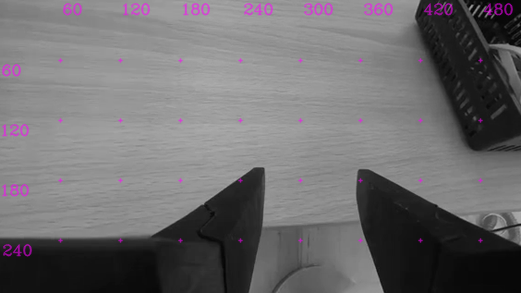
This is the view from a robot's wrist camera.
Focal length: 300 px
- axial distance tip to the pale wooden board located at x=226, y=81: 0.098m
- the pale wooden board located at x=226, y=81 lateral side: Left
